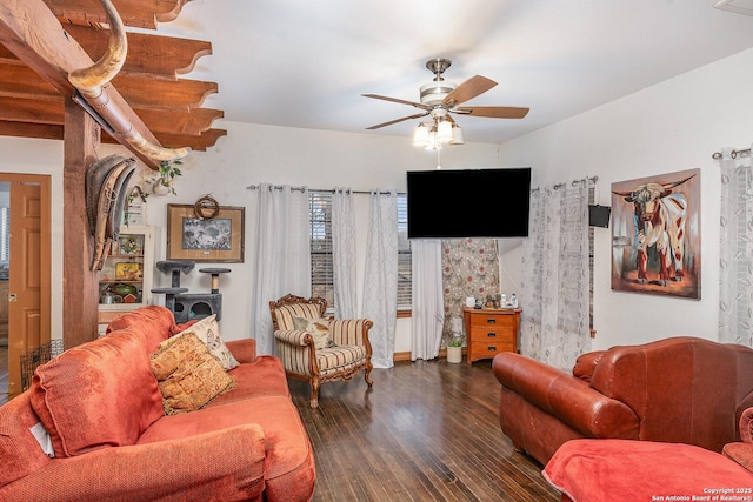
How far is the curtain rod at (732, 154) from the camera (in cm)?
308.3
